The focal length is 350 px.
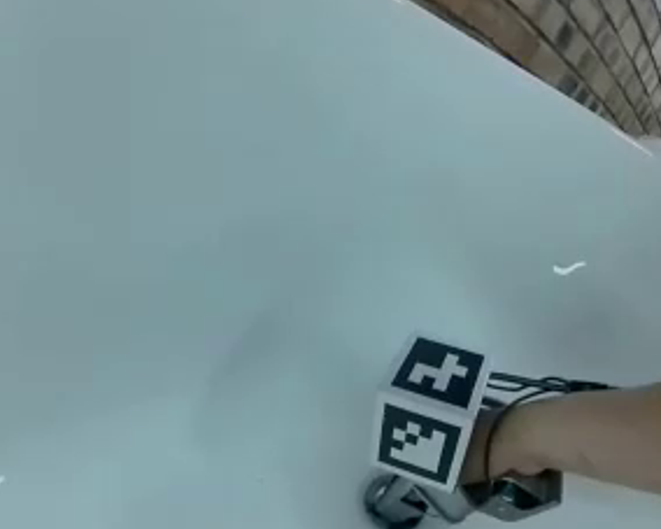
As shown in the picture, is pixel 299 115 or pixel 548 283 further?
pixel 548 283

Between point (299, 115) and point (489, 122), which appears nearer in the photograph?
point (299, 115)

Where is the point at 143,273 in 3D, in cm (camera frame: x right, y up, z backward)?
(-14.6, -0.3, -27.7)

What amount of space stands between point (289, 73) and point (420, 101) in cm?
12.1

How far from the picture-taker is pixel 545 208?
348 mm

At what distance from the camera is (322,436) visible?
0.35 metres

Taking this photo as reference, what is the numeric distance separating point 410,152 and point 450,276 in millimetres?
146

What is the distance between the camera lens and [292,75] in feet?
0.88

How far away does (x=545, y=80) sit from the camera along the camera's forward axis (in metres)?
0.50

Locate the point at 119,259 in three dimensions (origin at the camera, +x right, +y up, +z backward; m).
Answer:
(-0.157, 0.009, -0.264)

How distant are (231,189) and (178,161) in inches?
1.79

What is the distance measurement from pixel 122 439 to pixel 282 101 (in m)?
0.32

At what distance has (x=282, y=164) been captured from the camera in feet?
0.98

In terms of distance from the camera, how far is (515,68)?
0.32 metres

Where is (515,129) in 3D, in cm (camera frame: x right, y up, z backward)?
(18.4, 15.2, -33.8)

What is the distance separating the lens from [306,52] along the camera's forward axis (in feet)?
0.86

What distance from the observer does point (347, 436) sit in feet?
1.17

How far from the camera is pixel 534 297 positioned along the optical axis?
0.36 metres

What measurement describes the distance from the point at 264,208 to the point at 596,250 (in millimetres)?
346

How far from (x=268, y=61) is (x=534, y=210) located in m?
0.30

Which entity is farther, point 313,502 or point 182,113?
point 313,502
